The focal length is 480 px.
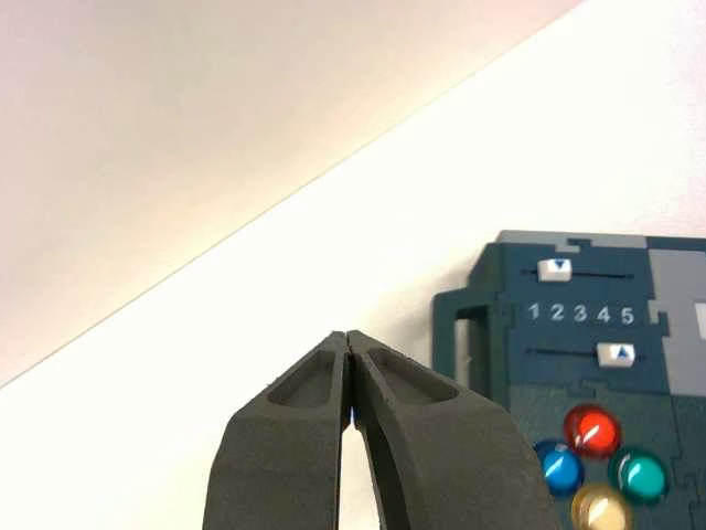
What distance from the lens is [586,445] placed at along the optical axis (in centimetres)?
30.8

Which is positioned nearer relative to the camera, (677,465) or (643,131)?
(677,465)

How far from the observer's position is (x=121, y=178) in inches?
13.24

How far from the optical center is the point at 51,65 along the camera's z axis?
0.251 m

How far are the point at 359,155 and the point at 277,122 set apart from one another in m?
0.126

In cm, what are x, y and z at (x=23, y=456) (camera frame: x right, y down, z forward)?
(-29.0, 16.9, 39.5)

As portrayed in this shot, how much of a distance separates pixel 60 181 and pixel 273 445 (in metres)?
0.308

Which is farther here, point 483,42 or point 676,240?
point 483,42

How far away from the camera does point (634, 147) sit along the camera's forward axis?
492mm

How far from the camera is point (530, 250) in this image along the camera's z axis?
0.357 m

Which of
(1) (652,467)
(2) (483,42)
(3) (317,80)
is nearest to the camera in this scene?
(1) (652,467)

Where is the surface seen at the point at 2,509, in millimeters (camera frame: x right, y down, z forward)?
(-298, 208, 379)

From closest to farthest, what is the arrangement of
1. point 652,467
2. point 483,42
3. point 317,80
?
point 652,467 → point 317,80 → point 483,42

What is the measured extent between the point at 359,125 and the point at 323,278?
0.505ft

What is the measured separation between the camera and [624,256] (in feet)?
1.170

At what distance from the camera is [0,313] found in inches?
13.97

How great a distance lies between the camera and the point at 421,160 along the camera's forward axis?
0.493 m

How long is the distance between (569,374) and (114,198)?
1.133 ft

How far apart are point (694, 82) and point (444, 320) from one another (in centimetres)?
40.4

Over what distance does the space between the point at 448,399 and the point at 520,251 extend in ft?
0.938

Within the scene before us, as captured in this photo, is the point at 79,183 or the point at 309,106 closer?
the point at 79,183

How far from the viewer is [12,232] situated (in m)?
0.310

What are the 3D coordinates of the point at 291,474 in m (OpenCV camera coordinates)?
(-0.009, 0.031, 0.069)
